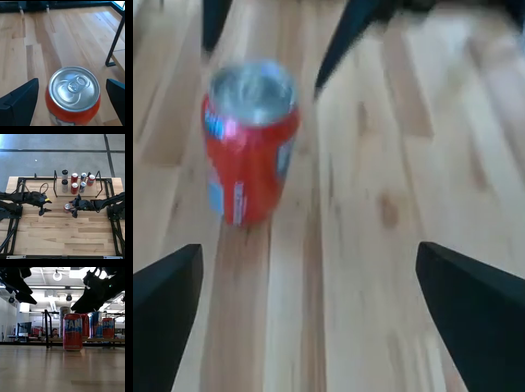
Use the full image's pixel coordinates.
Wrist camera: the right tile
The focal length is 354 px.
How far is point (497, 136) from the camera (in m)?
0.404
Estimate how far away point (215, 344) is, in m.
0.248
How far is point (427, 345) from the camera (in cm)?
26.6
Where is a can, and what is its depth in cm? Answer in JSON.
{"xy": [249, 143], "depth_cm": 21.1}
